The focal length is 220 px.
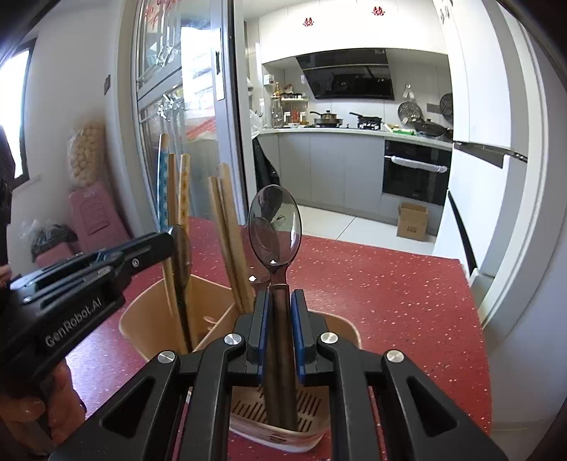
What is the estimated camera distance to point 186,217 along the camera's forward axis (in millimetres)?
163

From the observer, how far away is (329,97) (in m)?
1.913

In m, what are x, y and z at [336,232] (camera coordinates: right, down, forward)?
(0.465, -0.074, 1.686)

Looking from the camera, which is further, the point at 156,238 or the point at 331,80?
the point at 331,80

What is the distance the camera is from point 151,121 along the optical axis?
0.706 m

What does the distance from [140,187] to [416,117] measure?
2298mm

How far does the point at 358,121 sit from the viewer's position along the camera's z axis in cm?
169.5

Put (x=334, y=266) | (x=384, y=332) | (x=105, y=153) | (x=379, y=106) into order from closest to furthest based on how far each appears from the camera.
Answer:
(x=384, y=332) → (x=334, y=266) → (x=105, y=153) → (x=379, y=106)

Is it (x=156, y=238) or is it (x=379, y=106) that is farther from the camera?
(x=379, y=106)

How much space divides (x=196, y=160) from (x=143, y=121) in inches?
16.60

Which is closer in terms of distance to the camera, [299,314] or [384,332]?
[299,314]

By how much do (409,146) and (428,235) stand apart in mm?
751

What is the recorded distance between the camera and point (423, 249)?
136.5 cm

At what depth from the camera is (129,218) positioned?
43.94 inches

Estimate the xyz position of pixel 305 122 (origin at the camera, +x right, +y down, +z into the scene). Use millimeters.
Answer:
(306, -1312, 2125)

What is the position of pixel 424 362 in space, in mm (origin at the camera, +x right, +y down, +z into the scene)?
(182, 149, 192)

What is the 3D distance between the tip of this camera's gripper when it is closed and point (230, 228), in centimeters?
6.2

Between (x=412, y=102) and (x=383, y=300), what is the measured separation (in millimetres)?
2156

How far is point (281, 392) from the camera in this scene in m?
0.086

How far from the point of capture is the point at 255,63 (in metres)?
1.819

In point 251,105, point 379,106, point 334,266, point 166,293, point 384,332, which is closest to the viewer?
point 166,293

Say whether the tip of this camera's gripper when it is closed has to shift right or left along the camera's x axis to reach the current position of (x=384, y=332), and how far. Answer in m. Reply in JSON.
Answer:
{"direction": "right", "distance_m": 0.143}

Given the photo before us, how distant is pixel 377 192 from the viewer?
167.1 cm

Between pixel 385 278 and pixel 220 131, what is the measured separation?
504 mm

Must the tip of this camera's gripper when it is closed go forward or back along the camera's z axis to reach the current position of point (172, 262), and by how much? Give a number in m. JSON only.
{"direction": "forward", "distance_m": 0.028}

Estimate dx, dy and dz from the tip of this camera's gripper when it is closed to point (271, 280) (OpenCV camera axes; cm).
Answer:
(-0.5, -1.4, -0.1)

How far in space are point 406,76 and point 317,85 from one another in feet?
3.208
